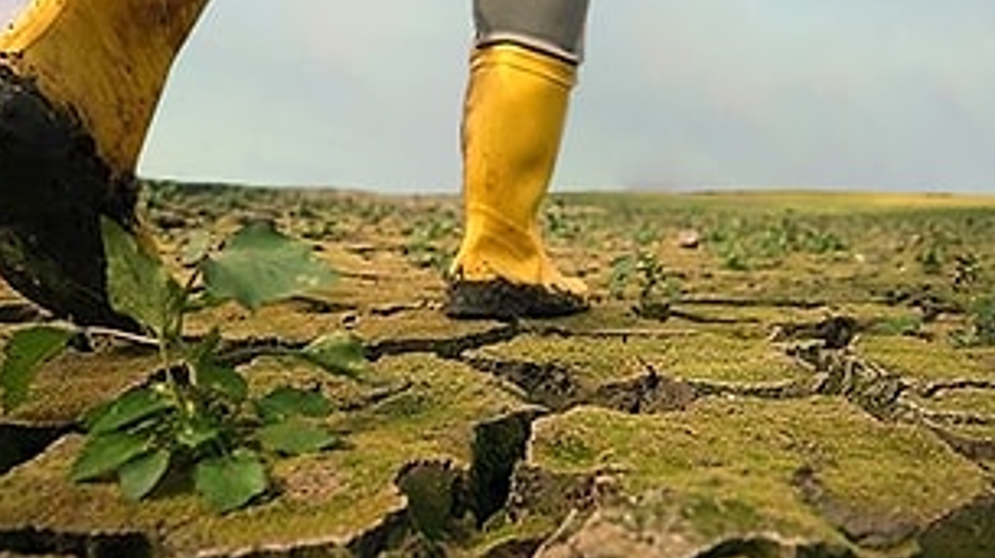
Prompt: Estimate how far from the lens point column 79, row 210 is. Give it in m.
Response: 1.431

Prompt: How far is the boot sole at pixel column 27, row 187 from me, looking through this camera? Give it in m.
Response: 1.395

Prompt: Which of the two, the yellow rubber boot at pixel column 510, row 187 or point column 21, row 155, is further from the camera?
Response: yellow rubber boot at pixel column 510, row 187

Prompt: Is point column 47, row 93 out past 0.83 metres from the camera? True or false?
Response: True

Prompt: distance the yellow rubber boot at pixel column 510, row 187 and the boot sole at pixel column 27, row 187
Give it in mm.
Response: 581

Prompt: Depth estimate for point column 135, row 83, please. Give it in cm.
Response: 148.6

